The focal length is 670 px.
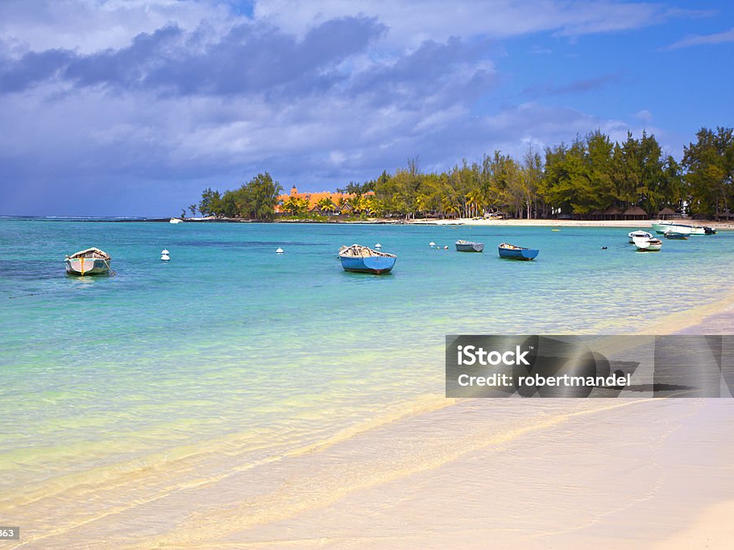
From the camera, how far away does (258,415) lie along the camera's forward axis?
26.1 feet

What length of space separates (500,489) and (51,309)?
16981 millimetres

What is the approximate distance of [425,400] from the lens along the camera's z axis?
8.49 m

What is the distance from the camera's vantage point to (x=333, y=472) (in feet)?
19.2

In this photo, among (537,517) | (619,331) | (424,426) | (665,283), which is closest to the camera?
(537,517)

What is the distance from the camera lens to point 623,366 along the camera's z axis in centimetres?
1022

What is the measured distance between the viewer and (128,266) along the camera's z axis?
36.9 metres

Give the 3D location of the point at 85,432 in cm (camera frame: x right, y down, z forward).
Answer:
(-307, 172, 725)

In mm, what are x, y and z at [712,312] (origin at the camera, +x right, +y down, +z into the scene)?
(8584, 922, 16589)

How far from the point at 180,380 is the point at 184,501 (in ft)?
15.7

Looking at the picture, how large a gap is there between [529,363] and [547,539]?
698 cm

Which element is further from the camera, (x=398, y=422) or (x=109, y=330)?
(x=109, y=330)

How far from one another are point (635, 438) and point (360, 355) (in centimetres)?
599

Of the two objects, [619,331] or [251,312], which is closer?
[619,331]

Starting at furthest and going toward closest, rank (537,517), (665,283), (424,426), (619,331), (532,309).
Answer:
(665,283) > (532,309) > (619,331) > (424,426) > (537,517)

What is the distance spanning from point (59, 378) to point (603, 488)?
26.7 feet

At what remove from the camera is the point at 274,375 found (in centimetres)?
1019

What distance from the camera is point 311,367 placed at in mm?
10771

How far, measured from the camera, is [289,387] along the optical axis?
9.35 meters

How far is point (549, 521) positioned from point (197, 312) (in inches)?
602

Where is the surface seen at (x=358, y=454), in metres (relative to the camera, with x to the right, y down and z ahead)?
(-0.08, 1.72, 6.37)

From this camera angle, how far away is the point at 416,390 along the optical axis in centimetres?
904

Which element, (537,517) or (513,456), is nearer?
(537,517)
